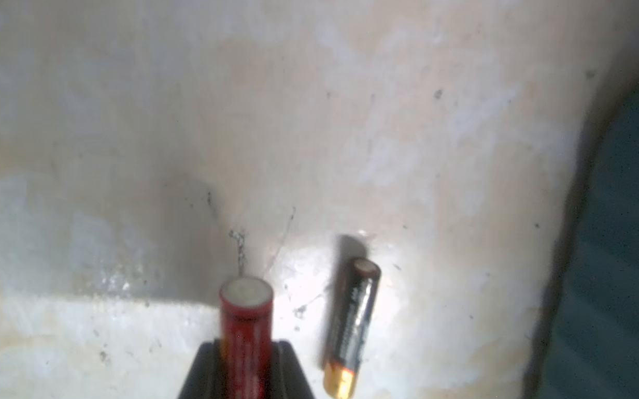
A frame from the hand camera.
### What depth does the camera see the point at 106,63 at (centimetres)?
~7.9 centimetres

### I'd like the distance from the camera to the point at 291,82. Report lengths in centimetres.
~9.2 centimetres

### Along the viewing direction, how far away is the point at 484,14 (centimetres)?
~9.9 centimetres

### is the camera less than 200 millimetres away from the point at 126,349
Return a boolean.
true

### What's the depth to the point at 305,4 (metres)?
~0.087 metres

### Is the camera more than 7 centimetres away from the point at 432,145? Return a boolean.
true

